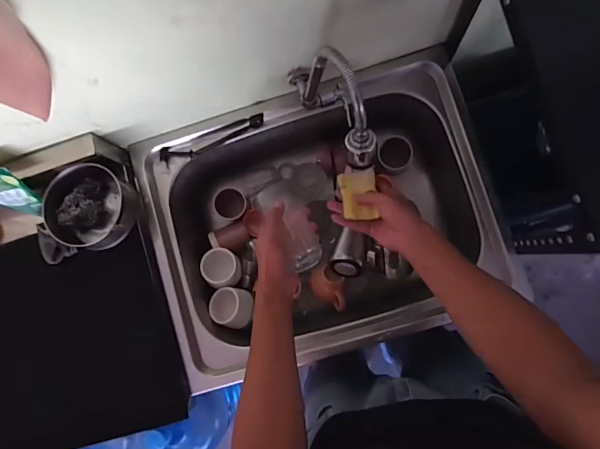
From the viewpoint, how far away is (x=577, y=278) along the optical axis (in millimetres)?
1397

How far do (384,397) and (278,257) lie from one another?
260 millimetres

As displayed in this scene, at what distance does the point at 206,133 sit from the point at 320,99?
0.791 ft

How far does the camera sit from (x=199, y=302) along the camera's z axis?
786mm

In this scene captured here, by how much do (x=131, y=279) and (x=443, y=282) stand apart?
23.92 inches

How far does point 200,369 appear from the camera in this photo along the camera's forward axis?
74.1 cm

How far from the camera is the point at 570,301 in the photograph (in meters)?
1.392

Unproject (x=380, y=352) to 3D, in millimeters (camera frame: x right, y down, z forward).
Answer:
(266, 424, 1352)

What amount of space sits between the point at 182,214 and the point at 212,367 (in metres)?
0.299

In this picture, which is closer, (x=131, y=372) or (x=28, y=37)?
(x=28, y=37)

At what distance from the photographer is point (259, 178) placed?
92.2 cm

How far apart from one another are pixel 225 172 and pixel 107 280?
1.148 ft

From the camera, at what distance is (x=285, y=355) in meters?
0.531

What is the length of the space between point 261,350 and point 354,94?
33.6cm

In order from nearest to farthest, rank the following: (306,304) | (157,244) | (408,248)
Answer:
(408,248), (157,244), (306,304)

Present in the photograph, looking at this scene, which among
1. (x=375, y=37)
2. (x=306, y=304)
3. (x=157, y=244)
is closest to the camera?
(x=375, y=37)

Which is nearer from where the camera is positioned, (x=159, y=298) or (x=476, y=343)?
(x=476, y=343)

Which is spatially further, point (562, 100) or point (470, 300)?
point (562, 100)

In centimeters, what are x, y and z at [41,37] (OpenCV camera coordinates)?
(-27.8, -20.0, 43.9)

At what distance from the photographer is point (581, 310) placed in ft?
4.562

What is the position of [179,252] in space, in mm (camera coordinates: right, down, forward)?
(-230, 53, 779)

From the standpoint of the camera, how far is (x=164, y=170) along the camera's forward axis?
784 millimetres

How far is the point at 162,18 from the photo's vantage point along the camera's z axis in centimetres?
47.9
